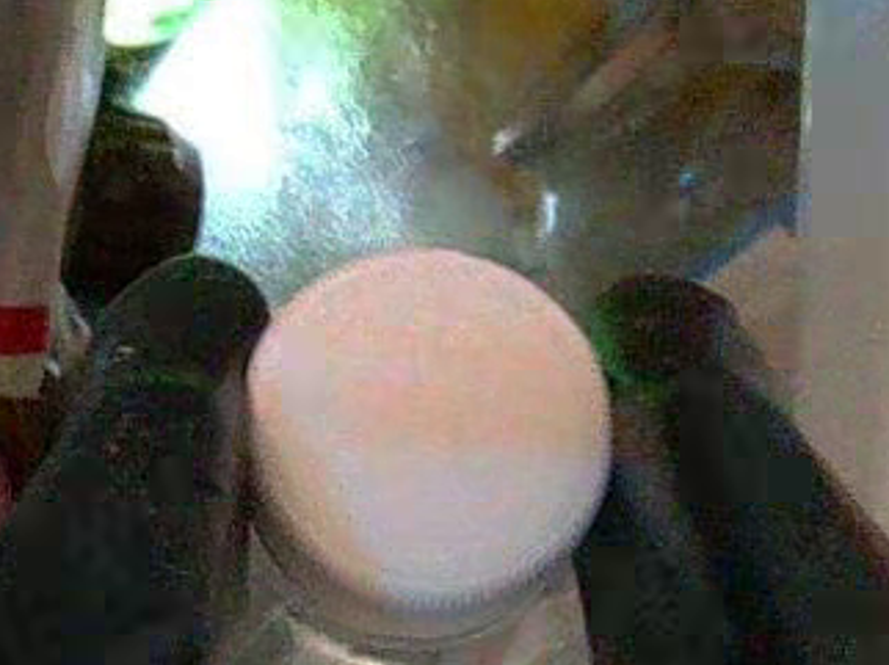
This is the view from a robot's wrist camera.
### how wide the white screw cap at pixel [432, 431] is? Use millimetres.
26 mm.

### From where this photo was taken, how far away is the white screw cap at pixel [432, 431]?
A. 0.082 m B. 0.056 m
A

